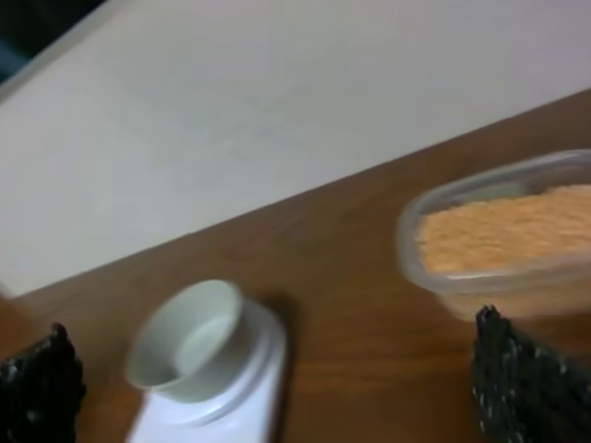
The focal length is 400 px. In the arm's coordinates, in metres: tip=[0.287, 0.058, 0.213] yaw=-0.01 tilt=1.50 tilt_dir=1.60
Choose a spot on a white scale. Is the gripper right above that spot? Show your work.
White scale: pixel (233, 419)
Where the gripper would land: below the picture
Gap right in the picture: about -0.140 m
Gap up in the picture: about 0.147 m
Picture right, in the arm's axes = (cos(yaw), sin(yaw)) = (cos(-0.01), sin(-0.01)) = (1.000, -0.010)
Picture up, in the arm's axes = (-sin(yaw), cos(yaw)) = (0.010, 1.000)
Move = gap right * picture right + gap up * picture up = -0.140 * (1.000, -0.010) + 0.147 * (0.010, 1.000) = (-0.139, 0.148) m
Target = tip + move = (0.287, 0.058) + (-0.139, 0.148) = (0.148, 0.206) m
Length of the move = sqrt((-0.139)^2 + 0.148^2) = 0.203 m
Lined up (within 0.02 m)? 0.203 >= 0.02, so no
